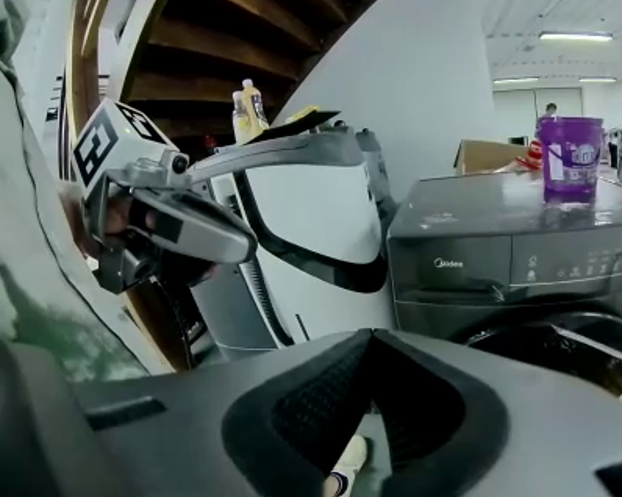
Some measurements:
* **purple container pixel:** x=568, y=158
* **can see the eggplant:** No
